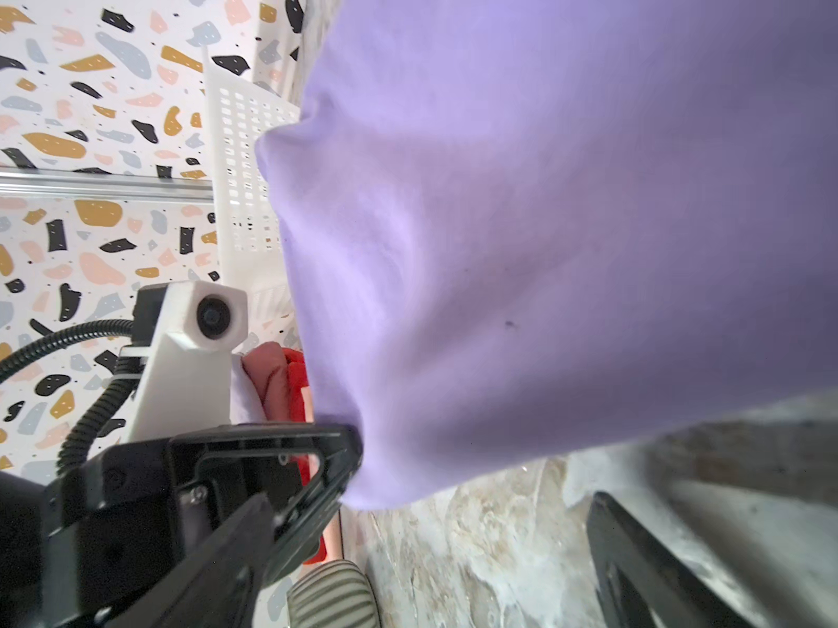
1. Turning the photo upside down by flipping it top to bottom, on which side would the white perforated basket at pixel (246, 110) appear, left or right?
left
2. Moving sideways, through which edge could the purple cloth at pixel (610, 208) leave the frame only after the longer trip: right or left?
left
